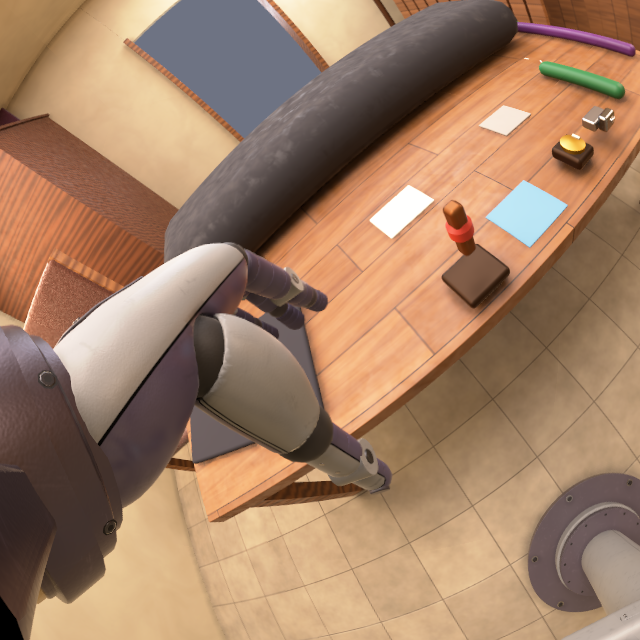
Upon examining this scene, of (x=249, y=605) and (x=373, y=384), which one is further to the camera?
(x=249, y=605)

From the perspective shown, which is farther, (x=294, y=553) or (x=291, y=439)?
(x=294, y=553)

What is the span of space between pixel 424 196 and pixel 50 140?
99.30 inches

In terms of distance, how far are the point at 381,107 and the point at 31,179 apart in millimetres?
1868

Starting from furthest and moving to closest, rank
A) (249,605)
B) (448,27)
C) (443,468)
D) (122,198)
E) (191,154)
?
(191,154), (122,198), (249,605), (443,468), (448,27)

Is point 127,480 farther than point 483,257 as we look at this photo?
No

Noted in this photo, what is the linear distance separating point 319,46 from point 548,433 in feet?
11.035

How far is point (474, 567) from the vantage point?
0.771 meters

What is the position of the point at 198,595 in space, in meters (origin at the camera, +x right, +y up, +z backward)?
(-0.774, -1.756, -1.269)

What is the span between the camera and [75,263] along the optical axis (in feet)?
3.583

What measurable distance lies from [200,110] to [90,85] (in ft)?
3.562

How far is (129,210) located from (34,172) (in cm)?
78.5

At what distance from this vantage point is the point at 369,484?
132 mm

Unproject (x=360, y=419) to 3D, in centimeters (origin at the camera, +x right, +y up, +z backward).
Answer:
(7.4, -18.1, -53.2)

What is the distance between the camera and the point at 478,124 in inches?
25.14

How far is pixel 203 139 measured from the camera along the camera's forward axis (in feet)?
7.669

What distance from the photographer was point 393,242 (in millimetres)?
653

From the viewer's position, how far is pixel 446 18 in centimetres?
60.8

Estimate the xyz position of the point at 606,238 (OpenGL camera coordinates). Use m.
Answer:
(1.296, 0.369, -0.911)

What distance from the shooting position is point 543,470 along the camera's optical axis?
799 millimetres

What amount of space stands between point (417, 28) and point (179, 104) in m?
2.261

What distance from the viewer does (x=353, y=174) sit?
845mm

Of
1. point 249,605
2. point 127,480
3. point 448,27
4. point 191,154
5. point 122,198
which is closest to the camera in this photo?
point 127,480
